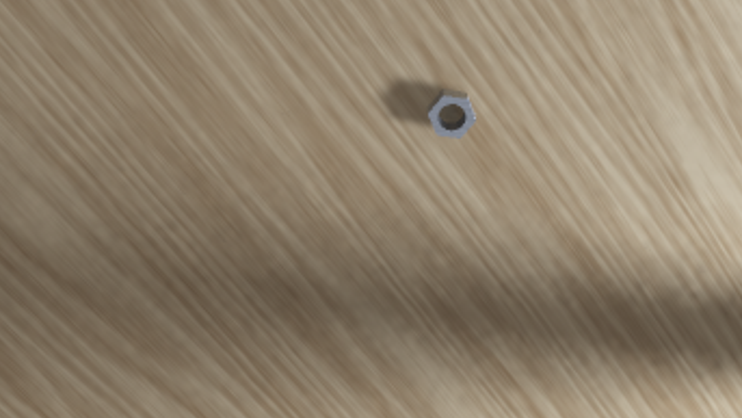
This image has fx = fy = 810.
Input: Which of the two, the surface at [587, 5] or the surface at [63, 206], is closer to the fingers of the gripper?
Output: the surface at [587, 5]
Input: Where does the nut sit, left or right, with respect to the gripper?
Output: right
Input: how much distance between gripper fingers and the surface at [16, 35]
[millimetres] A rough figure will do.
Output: 333mm
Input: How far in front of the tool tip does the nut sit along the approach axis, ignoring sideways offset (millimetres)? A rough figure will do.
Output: 278mm
